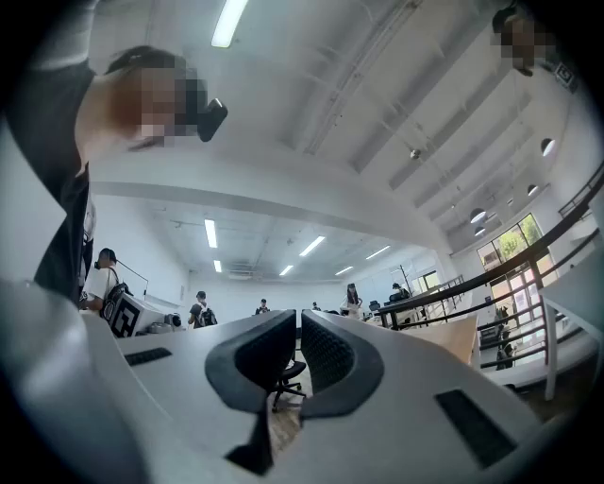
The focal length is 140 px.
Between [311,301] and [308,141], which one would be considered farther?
[311,301]

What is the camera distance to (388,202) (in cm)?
302.1

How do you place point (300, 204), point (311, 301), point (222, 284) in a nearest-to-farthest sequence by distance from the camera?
point (300, 204) < point (222, 284) < point (311, 301)

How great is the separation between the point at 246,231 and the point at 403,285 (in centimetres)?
671.3

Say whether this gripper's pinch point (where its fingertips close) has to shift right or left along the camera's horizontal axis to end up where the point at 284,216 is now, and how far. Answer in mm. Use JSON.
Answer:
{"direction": "left", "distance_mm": 172}

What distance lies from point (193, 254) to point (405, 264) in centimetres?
891.8

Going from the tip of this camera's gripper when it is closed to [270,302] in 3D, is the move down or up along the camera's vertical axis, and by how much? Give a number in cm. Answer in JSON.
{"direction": "down", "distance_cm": 285.6}

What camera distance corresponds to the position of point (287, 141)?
86.68 inches

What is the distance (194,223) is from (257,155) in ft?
9.241

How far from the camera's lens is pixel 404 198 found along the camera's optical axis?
391.9 centimetres

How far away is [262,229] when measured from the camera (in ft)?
13.508

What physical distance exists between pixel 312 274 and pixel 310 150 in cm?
591.8

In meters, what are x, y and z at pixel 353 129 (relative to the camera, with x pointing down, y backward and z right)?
(-2.043, -2.131, 0.988)

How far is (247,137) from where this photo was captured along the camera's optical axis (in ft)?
6.232

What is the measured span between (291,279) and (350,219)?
17.600 feet

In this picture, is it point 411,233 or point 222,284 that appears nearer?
point 411,233

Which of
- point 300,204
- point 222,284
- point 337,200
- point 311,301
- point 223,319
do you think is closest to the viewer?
point 300,204

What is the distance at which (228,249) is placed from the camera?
480.1 centimetres

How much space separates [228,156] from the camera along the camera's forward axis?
1539 millimetres

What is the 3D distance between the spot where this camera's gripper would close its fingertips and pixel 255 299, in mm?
6983

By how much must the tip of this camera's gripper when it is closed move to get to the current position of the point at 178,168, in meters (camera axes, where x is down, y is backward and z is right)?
(-0.833, -1.069, -1.297)

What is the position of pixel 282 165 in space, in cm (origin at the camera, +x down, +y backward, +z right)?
(-105.2, -186.7, -23.5)

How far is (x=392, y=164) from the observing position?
9.656ft

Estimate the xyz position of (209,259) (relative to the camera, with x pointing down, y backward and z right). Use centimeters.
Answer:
(75.2, -520.1, -360.5)

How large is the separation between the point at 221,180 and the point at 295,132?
1.565m

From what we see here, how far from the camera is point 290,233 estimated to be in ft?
15.244

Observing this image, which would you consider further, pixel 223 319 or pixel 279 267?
pixel 279 267
